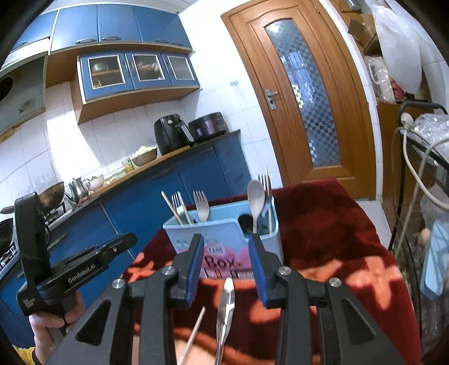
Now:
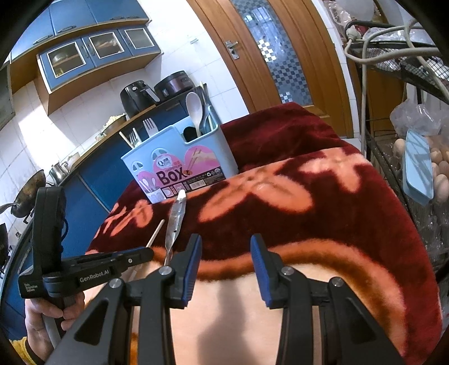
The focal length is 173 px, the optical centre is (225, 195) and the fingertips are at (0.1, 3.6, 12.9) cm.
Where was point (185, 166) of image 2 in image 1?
[238, 259]
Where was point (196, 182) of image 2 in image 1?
[244, 273]
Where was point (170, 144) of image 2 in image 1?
[227, 237]
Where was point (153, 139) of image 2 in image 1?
[208, 227]
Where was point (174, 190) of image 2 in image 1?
[219, 274]
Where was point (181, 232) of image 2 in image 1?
[233, 328]
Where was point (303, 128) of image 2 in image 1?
[350, 226]
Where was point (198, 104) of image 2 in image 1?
[261, 193]
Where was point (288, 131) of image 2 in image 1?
[337, 229]
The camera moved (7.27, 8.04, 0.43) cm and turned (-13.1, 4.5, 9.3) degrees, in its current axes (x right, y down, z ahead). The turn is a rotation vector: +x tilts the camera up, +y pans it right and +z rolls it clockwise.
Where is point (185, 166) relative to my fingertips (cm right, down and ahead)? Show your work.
Same point in image 1: (238, 259)
Lens distortion: too large to triangulate
Depth by eye ≈ 26.1 cm
Right of the camera ≈ -6.2 cm
Down from the camera ≈ -4.5 cm
From the fingertips = (right, down, depth) − fingertips = (-6.2, -4.5, 26.1) − (0.1, 3.6, 12.9) = (-6.3, -8.1, 13.2) cm
Is that point where the fingertips would close? no
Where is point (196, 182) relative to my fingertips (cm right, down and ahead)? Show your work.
Same point in image 1: (244, 273)
Lens distortion: too large to triangulate
Depth by eye ≈ 27.8 cm
Right of the camera = (x − centre x) × depth ÷ focal length = (196 − 225) × 27.8 ÷ 173 = -4.7 cm
Down from the camera = (y − centre y) × depth ÷ focal length = (182 − 195) × 27.8 ÷ 173 = -2.1 cm
From the fingertips = (right, down, depth) − fingertips = (-4.7, -2.1, 27.8) − (0.1, 3.6, 12.9) = (-4.8, -5.7, 14.9) cm
Is that point where the fingertips would close? no
